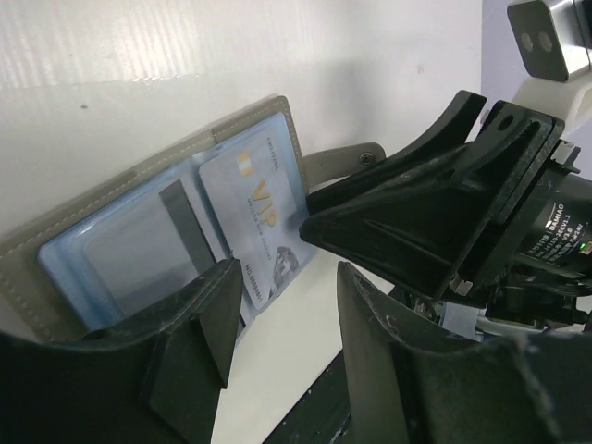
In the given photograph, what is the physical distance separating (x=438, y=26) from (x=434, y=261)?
13.37 inches

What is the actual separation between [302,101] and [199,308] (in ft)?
0.552

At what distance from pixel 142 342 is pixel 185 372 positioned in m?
0.015

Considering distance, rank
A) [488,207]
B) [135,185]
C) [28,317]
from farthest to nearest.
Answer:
[488,207] → [135,185] → [28,317]

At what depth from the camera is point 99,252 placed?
0.440 feet

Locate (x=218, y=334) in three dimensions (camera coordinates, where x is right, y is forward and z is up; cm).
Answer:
(-2.3, 10.2, -3.1)

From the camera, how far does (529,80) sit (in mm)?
199

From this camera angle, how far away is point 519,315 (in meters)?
0.375

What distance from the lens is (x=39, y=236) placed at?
12.0 centimetres

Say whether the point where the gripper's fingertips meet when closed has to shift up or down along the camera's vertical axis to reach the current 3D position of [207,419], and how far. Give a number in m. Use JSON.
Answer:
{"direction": "down", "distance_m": 0.034}

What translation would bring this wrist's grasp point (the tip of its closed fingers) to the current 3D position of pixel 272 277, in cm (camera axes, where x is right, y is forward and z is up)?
(-1.1, 5.3, -1.3)

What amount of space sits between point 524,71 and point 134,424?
2.305 ft

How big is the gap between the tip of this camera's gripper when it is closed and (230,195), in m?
0.047

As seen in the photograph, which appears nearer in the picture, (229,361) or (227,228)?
(229,361)

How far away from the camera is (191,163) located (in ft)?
0.528

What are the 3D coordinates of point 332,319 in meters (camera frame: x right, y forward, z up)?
(0.025, 0.281, -0.073)

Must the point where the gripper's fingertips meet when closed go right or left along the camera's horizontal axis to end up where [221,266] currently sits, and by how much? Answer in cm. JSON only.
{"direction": "left", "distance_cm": 2.3}

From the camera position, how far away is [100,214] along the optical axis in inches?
5.25

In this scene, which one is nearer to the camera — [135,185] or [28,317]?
[28,317]

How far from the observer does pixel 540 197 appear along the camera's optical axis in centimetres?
16.4

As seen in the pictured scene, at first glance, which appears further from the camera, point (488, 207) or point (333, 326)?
point (333, 326)

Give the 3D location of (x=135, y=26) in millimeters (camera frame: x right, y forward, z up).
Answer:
(-64, 139, 77)

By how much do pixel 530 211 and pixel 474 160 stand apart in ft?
0.119

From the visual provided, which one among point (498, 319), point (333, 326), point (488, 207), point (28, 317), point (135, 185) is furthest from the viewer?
point (498, 319)

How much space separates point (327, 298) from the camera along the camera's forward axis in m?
0.272

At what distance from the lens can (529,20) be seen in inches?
6.85
